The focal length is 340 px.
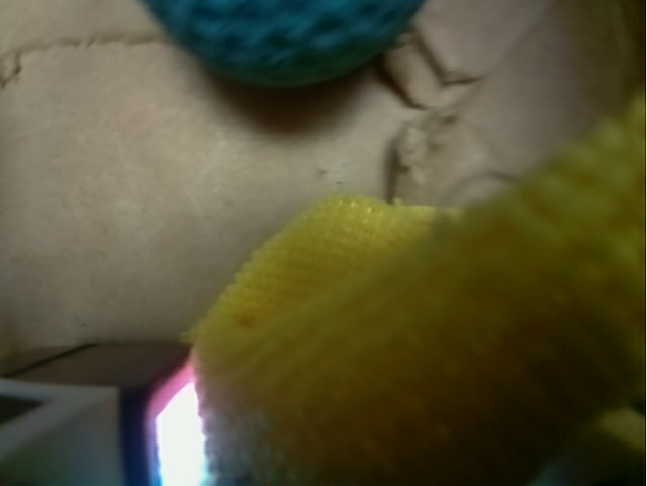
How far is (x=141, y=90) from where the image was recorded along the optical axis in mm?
56

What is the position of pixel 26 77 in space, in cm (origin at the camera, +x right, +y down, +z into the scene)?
(-4.9, -3.0, 5.3)

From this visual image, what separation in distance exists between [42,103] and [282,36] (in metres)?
0.046

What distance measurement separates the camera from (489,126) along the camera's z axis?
6.1 centimetres

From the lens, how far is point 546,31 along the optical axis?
0.059m

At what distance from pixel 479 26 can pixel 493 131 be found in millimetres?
19

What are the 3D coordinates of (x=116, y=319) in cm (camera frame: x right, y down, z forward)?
(-3.5, 1.3, 6.0)

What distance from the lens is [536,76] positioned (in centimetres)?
6.0

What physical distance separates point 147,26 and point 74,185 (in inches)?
1.20

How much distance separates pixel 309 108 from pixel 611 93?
6.1 centimetres

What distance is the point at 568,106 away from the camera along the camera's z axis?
6.1 centimetres

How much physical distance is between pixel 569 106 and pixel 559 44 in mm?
12

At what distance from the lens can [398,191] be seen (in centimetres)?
6.2

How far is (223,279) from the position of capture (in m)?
0.061

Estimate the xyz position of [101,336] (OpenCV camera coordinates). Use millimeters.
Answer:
(-38, 17, 60)

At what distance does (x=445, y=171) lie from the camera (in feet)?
0.205

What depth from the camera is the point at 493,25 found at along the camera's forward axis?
0.191 ft
